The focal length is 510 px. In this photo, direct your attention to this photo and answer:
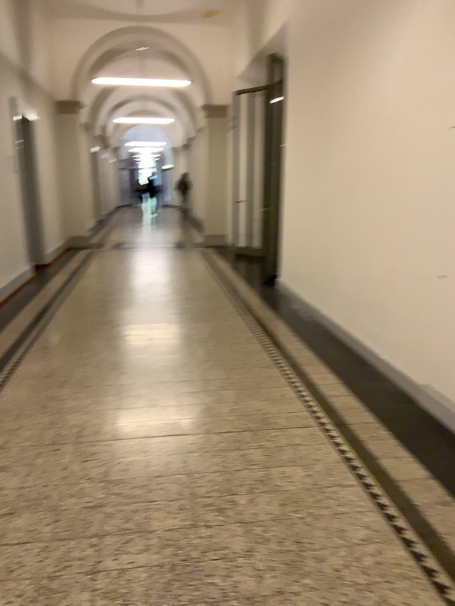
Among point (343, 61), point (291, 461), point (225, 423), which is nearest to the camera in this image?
point (291, 461)

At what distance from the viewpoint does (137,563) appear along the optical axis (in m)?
1.93

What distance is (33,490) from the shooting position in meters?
2.39

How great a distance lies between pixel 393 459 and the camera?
2.66 meters

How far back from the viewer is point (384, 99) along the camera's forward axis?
12.4 feet

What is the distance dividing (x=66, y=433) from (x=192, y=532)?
1.14 m

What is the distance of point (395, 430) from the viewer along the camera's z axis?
296cm

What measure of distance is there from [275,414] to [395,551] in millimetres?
1267

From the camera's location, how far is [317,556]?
1977 mm

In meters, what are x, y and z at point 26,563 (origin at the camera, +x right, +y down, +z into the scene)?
(-0.77, 1.00, 1.93)

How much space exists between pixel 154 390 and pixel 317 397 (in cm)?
113

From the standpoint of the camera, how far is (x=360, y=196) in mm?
4270

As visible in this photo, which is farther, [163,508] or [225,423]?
[225,423]

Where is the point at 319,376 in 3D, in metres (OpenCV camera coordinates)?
(0.69, 0.56, 3.79)

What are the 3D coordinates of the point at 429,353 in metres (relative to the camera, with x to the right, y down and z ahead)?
(1.30, 0.33, 3.27)

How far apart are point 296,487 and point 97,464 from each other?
3.34 ft

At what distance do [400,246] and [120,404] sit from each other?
2.23 m

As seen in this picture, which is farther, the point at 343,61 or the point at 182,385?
the point at 343,61

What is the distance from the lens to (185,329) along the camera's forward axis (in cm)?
491

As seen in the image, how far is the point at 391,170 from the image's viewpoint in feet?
12.2

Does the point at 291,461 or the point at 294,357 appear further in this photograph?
the point at 294,357

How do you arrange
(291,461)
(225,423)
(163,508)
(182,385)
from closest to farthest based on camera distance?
(163,508)
(291,461)
(225,423)
(182,385)

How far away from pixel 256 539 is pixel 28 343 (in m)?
3.16
